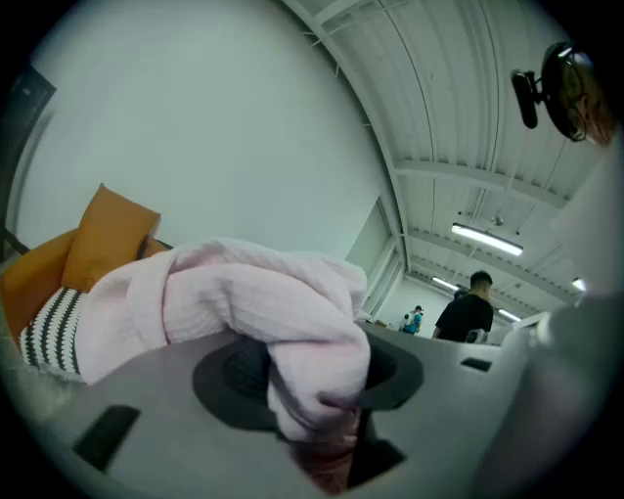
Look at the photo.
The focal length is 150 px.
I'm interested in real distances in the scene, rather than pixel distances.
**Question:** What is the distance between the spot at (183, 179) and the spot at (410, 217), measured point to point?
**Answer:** The straight-line distance between the spot at (183, 179) and the spot at (410, 217) is 3.7 m.

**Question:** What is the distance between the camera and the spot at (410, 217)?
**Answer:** The spot at (410, 217) sits 2.9 m from the camera.

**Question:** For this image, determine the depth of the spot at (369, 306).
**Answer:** The z-distance from the camera to the spot at (369, 306) is 3.8 m.

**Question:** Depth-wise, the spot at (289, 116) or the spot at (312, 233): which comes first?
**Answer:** Out of the spot at (289, 116) and the spot at (312, 233), closest to the camera is the spot at (289, 116).

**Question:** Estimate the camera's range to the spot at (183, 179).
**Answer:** The image puts the spot at (183, 179) at a depth of 0.7 m.

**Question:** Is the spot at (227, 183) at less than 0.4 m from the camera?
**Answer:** No

